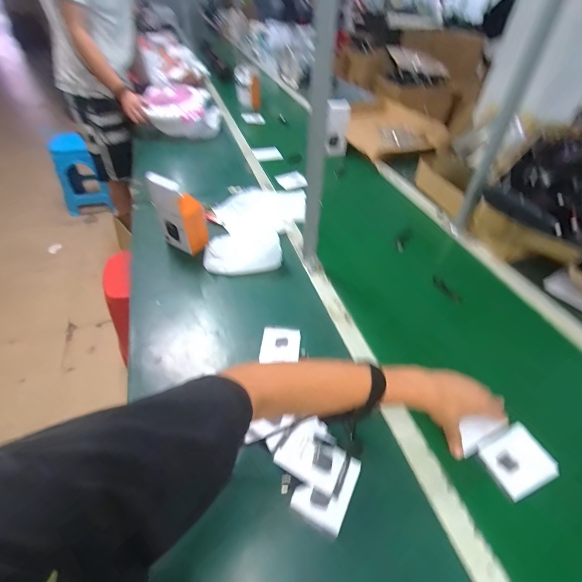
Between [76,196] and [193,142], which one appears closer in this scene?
[193,142]

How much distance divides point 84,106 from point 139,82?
1.758 feet

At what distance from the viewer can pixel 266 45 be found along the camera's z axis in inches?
79.06

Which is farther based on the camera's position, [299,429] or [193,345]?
[193,345]

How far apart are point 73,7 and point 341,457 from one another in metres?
1.573

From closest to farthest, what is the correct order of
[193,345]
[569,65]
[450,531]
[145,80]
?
[450,531], [193,345], [145,80], [569,65]

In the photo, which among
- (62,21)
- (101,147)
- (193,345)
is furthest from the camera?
(101,147)

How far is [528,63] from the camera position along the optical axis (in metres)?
2.058

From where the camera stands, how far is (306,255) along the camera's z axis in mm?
773

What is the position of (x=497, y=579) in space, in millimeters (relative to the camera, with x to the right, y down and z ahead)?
(246, 343, 388)

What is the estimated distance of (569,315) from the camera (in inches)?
28.02

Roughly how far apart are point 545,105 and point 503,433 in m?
2.515

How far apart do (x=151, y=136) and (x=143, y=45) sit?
63.7 cm

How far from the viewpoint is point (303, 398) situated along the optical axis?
1.288ft

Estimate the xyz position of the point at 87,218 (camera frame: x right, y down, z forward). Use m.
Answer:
(-1.355, -0.485, 2.175)

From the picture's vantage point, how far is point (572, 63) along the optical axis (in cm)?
194.6

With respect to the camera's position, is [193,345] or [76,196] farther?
[76,196]

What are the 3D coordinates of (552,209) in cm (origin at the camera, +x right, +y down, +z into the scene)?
(55.0, -17.2, 68.6)

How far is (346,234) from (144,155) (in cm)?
84.7

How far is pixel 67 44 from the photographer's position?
3.739 feet

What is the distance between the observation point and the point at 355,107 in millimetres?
1637

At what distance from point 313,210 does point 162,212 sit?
1.194 ft

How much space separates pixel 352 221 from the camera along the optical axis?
122.0cm
